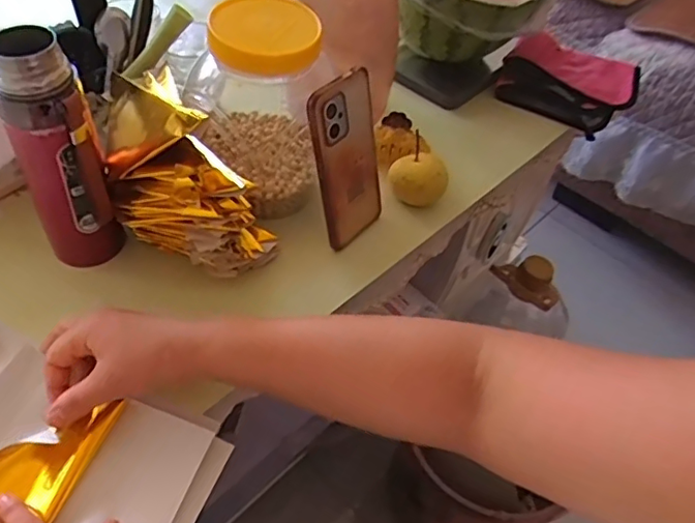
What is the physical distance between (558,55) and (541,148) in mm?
161

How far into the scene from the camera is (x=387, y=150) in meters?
0.654

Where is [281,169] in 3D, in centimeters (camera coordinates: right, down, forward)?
(-6.7, -9.3, 58.6)

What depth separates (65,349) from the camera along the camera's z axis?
1.381ft

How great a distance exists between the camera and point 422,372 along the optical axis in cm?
39.7

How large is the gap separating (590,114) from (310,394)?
0.557 metres

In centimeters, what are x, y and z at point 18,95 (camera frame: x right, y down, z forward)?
(-23.9, -12.0, 40.3)

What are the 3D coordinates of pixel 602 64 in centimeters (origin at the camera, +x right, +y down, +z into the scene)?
(34.2, -26.6, 81.3)

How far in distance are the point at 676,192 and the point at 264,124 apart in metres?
0.852

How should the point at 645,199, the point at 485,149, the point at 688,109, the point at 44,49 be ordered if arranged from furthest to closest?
1. the point at 645,199
2. the point at 688,109
3. the point at 485,149
4. the point at 44,49

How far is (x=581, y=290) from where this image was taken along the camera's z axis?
4.362ft

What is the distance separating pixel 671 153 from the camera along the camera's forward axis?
108.0cm

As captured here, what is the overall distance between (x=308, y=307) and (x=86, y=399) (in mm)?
235

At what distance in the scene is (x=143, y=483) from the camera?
41.9 cm

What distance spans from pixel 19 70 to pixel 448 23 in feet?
1.527

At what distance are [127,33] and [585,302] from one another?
1.099m

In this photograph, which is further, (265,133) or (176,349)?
(265,133)

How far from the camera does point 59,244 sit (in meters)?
0.520

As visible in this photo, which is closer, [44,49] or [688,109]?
[44,49]

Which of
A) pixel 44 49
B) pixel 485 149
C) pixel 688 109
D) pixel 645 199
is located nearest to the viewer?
pixel 44 49

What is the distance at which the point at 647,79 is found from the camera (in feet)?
3.497

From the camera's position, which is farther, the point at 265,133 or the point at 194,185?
the point at 265,133

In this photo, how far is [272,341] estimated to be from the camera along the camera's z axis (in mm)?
405
